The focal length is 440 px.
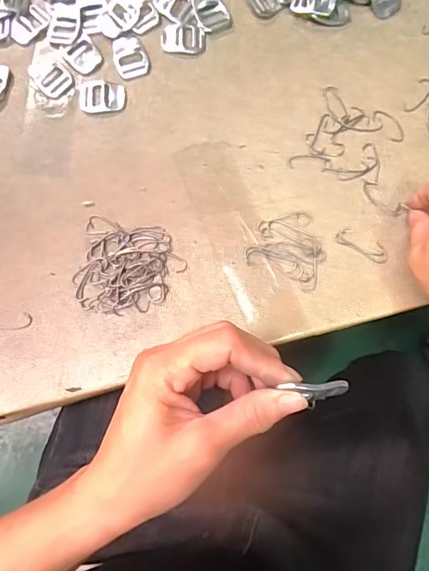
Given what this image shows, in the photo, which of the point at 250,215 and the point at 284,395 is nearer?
the point at 284,395

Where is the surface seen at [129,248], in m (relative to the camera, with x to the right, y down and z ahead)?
(-0.070, -0.030, 0.363)

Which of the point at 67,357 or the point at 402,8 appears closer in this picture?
the point at 67,357

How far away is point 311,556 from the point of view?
35.7cm

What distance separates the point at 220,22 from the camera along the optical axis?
0.40 m

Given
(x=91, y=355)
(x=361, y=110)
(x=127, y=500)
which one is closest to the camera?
(x=127, y=500)

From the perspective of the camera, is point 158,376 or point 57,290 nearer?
point 158,376

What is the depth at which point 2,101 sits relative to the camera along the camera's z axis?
392 millimetres

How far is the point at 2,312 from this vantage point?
354 millimetres

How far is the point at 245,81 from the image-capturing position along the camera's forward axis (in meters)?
0.39

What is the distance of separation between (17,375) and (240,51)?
13.29 inches

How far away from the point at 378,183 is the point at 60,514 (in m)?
0.33

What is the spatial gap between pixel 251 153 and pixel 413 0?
21.1cm

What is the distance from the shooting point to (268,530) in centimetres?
35.3

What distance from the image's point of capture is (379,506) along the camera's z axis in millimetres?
414

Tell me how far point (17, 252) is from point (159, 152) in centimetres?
14.5

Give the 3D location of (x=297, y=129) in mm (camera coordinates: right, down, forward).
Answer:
(72, -135, 382)

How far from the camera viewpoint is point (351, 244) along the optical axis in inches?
14.26

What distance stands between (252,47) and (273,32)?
0.082 ft

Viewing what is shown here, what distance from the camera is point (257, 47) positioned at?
39.8 centimetres

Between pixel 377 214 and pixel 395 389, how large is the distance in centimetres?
25.9

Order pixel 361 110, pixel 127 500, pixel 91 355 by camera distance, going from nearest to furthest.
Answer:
1. pixel 127 500
2. pixel 91 355
3. pixel 361 110

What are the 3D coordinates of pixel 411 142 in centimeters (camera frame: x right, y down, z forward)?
(16.8, -12.3, 37.7)
